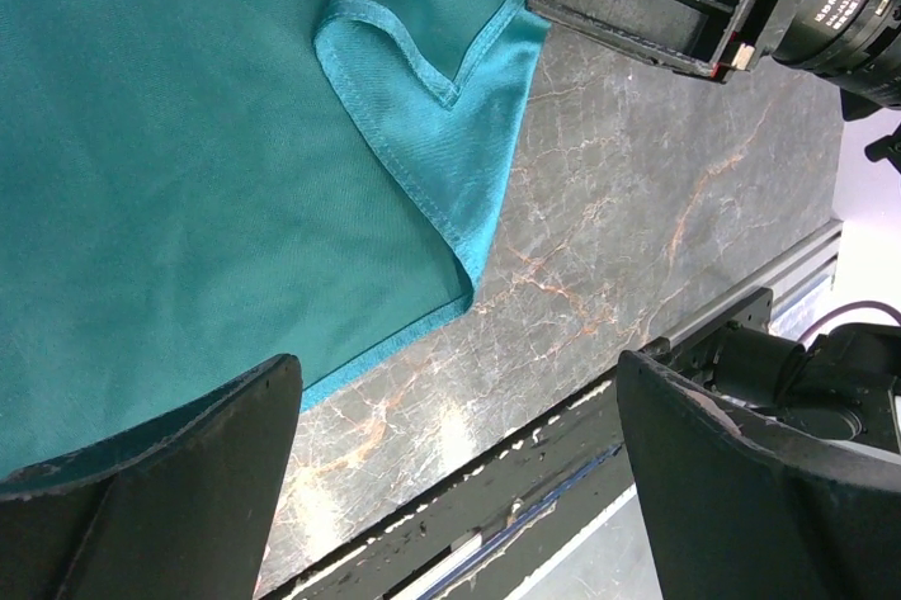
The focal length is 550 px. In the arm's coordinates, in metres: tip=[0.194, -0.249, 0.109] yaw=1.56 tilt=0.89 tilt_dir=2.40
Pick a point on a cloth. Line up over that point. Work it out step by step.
Cloth: at (210, 187)
Where the gripper would land: (299, 295)
Gap right in the image ≈ -0.030 m
Gap up in the image ≈ 0.045 m
Image right, in the arm's axes = (cos(yaw), sin(yaw)) = (cos(1.56), sin(1.56)) = (0.011, 1.000)
Image up, in the arm's axes = (-sin(yaw), cos(yaw)) = (-1.000, 0.011)
Move = gap right · image right + gap up · image up = -0.030 · (0.011, 1.000) + 0.045 · (-1.000, 0.011) = (-0.045, -0.030) m
New position = tip + move = (0.194, -0.249) + (-0.045, -0.030) = (0.149, -0.279) m
Distance to move = √((-0.045)² + (-0.030)²) = 0.054 m
Lined up before the move (within 0.02 m)? 0.054 ≥ 0.02, so no
